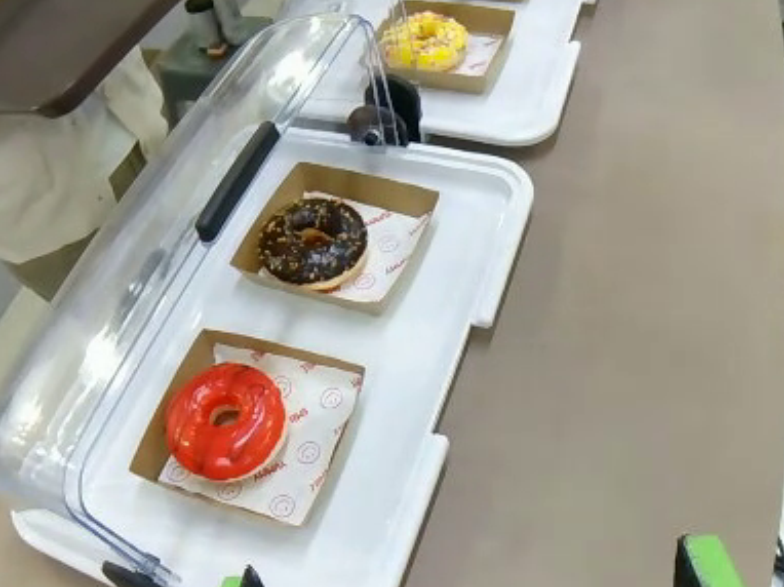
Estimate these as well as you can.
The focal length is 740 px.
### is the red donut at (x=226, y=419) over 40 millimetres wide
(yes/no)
Yes

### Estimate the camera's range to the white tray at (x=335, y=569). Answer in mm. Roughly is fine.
486 millimetres

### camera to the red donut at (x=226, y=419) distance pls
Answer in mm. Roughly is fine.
532 millimetres

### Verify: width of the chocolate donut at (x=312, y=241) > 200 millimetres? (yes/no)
No

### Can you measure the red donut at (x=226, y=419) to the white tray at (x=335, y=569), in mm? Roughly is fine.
136 millimetres

